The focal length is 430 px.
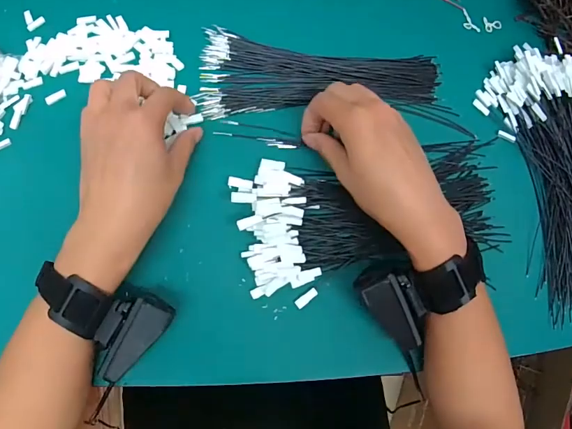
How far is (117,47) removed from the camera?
0.358 meters

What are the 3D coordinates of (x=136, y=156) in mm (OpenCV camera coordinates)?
(-97, -40, 273)

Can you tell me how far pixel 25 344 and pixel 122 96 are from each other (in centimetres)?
19.3

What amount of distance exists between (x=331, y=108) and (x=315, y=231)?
98 mm

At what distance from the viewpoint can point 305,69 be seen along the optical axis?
37.5 cm

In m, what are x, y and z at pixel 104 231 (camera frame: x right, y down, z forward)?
(-0.120, 0.010, 0.268)

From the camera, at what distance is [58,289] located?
252 millimetres

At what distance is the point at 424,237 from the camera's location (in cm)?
28.7

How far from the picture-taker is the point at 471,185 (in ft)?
1.260

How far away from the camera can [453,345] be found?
11.65 inches

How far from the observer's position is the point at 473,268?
28.9 cm

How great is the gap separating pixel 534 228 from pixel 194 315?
0.347 m

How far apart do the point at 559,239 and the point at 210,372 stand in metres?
0.377

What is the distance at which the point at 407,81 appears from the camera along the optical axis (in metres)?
0.393

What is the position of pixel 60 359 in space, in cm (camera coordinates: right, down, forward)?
(-15.3, 9.9, 25.4)

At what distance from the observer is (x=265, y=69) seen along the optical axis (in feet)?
1.217
